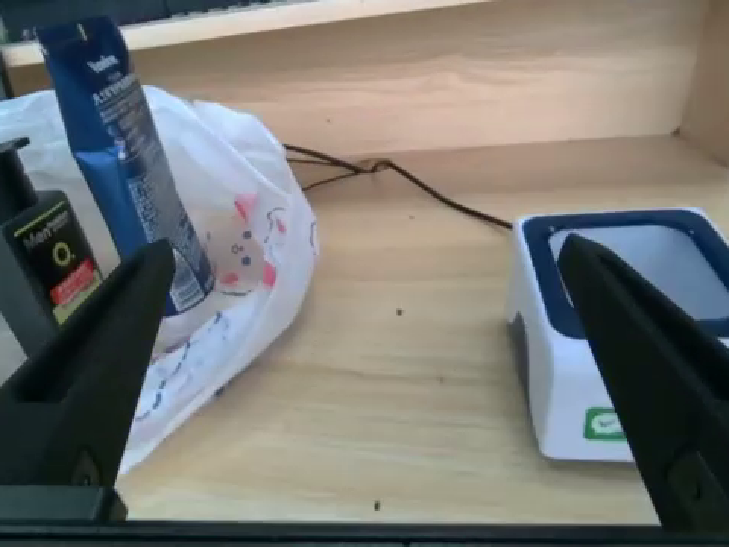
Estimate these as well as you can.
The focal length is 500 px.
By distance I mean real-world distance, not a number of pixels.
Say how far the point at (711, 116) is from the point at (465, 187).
It's about 21.9 centimeters.
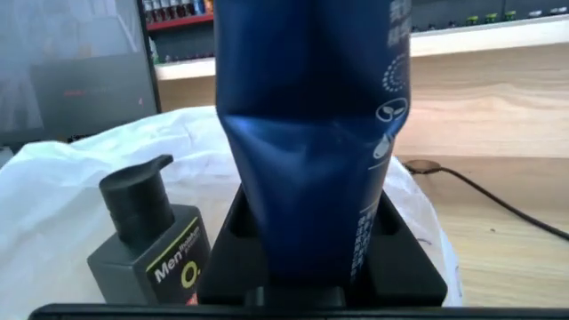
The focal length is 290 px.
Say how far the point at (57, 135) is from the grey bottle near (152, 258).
It's about 34.5 centimeters.
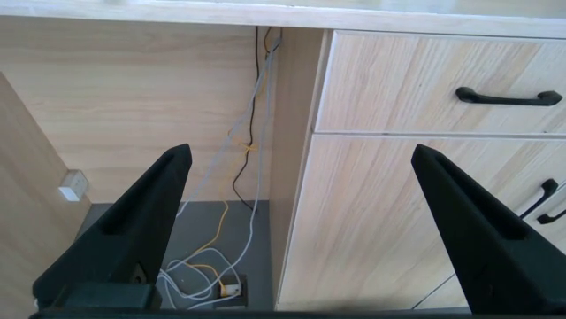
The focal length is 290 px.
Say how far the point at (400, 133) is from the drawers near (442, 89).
It's about 7.6 centimeters.
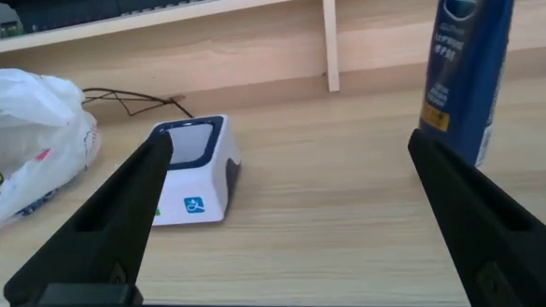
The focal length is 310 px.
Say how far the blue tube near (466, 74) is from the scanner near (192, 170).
It's about 22.9 centimeters.
